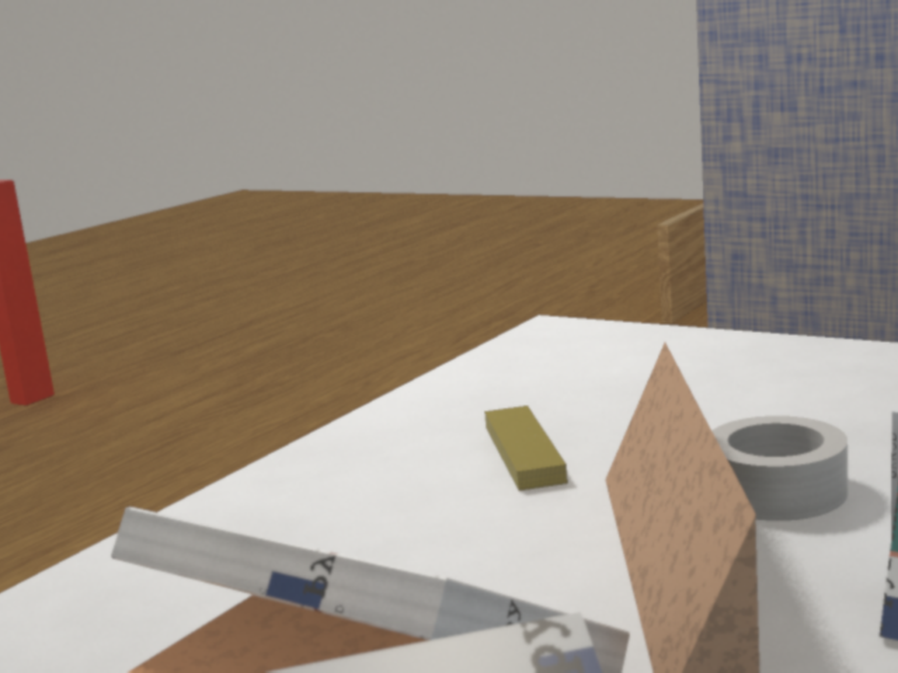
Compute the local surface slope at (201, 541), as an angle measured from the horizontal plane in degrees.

56 degrees

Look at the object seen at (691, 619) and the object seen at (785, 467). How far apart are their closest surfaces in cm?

0.9 cm

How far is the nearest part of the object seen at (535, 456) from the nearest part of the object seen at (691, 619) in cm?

1.3 cm

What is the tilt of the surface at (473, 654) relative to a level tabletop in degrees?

25 degrees

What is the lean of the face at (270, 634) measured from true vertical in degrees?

90 degrees

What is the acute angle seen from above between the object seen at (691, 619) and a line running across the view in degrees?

88 degrees

